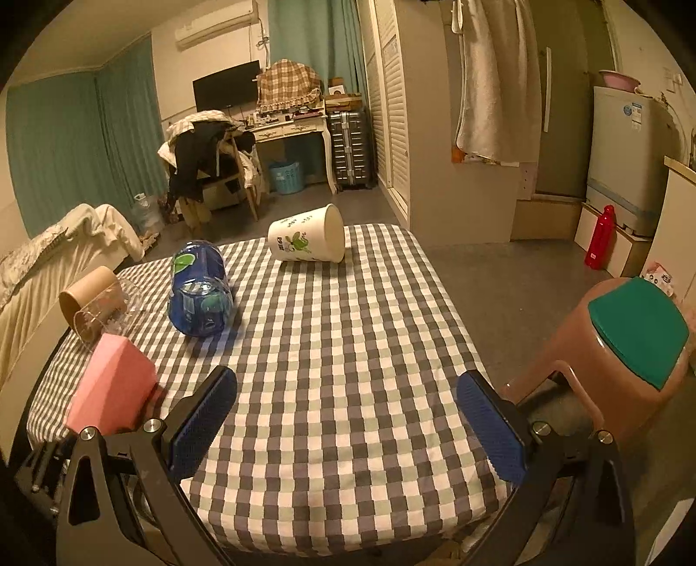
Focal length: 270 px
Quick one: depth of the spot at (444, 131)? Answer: 975mm
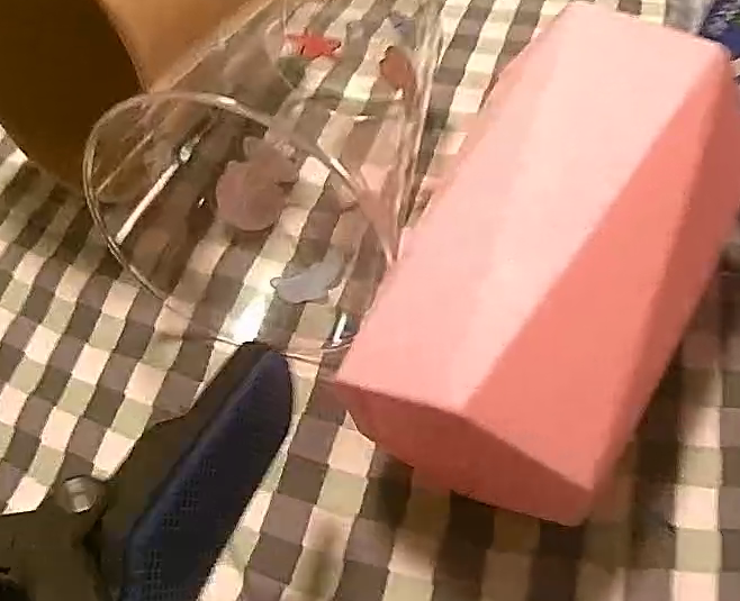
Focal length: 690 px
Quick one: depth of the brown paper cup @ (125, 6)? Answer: 147mm
